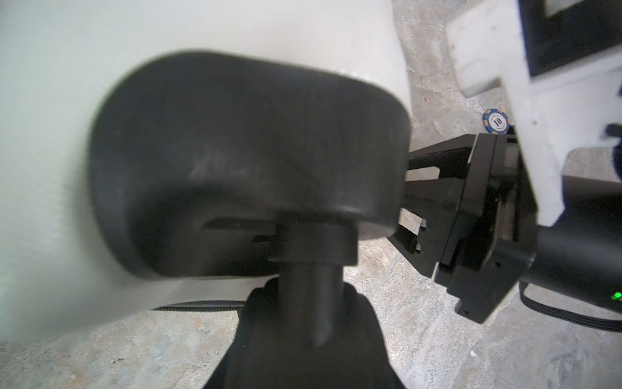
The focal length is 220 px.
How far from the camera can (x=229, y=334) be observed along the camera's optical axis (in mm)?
225

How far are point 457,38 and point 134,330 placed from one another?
0.316 metres

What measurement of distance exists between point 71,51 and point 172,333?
246 mm

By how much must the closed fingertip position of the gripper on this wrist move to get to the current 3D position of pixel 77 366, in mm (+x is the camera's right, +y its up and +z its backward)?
(-212, -92, -112)

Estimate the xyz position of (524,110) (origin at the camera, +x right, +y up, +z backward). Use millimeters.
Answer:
(86, 34, -83)

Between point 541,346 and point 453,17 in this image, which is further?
point 541,346

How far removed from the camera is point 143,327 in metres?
0.218

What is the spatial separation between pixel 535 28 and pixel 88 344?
36.4 cm

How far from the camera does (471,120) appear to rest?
314 mm

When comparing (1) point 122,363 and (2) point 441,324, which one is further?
(2) point 441,324

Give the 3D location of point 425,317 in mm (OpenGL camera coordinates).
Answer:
(144, -120, -250)

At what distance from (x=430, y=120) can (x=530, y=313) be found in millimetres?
258

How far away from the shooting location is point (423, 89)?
0.317 metres

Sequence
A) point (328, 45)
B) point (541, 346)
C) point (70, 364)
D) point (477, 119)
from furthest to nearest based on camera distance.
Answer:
1. point (477, 119)
2. point (541, 346)
3. point (70, 364)
4. point (328, 45)

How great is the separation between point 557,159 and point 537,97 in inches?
1.04

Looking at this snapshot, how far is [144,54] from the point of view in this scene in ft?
0.151

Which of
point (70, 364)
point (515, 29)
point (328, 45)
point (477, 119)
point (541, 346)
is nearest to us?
point (328, 45)

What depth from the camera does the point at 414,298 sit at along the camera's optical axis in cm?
25.3

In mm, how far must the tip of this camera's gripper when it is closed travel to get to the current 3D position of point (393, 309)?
197

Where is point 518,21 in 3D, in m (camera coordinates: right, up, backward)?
(0.072, 0.057, -0.072)

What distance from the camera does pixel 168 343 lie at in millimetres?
218

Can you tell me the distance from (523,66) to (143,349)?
324 millimetres

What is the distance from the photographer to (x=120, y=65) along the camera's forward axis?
4.5 centimetres

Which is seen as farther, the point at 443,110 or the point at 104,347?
the point at 443,110

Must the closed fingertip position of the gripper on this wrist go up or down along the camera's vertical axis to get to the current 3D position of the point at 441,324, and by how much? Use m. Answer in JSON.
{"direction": "down", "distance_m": 0.077}

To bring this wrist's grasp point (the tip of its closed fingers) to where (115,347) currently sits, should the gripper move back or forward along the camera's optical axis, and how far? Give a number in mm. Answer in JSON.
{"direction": "forward", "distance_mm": 119}

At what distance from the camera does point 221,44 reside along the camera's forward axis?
0.160ft
